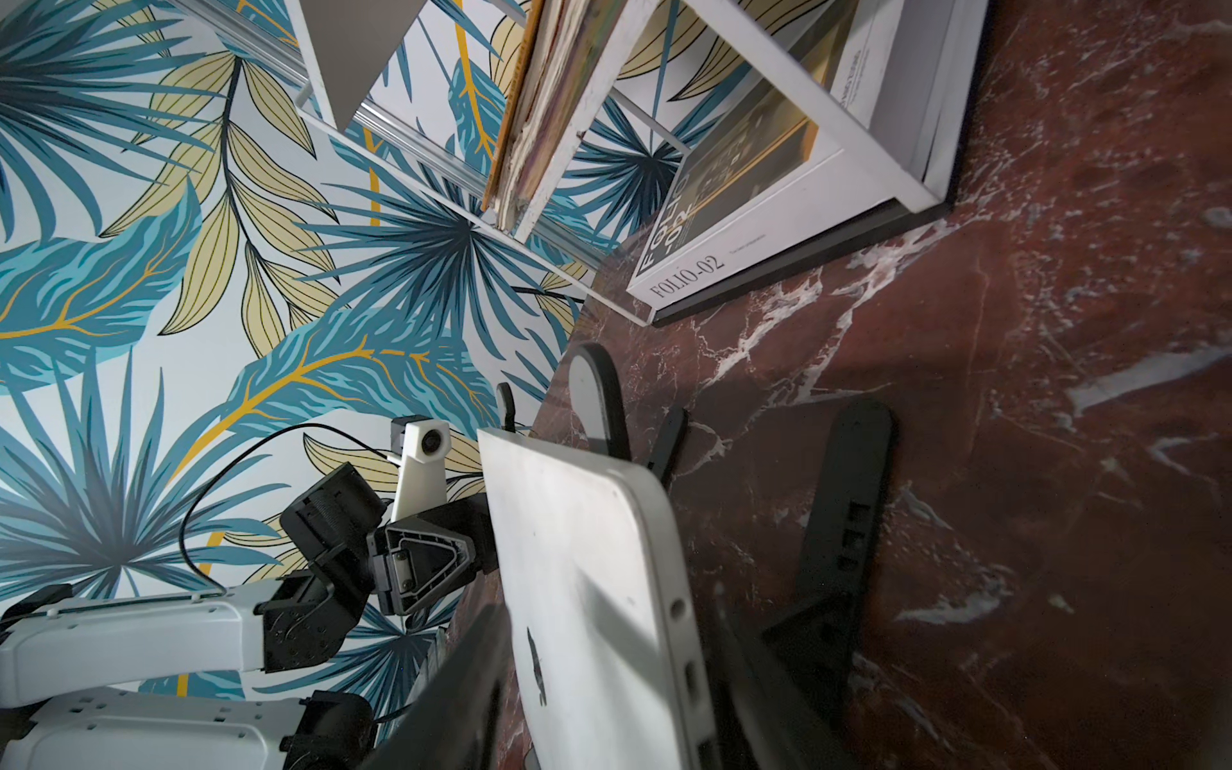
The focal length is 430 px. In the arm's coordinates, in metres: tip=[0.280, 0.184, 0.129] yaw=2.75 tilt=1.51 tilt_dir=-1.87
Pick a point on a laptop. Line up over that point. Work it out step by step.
Laptop: at (609, 667)
Going straight down, the gripper lands at: (942, 761)
Offset right in the image ≈ -0.006 m
Offset up in the image ≈ -0.005 m (as if seen from straight overhead; perspective puts the point's pixel above the landing spot)
Image right, in the arm's axes = (cos(yaw), sin(yaw)) = (cos(2.75), sin(2.75)) = (-0.924, 0.382)
Image up, in the arm's axes = (-sin(yaw), cos(yaw)) = (-0.382, -0.924)
Move = offset right × image right + offset up × image up = -0.006 × (-0.924, 0.382) + (-0.005) × (-0.382, -0.924) = (0.007, 0.002) m
Target = tip + move = (0.280, 0.184) + (0.007, 0.002) = (0.287, 0.186) m
Distance to move = √(0.007² + 0.002²) = 0.007 m
Lined up already (within 0.02 m)? 0.007 < 0.02, so yes
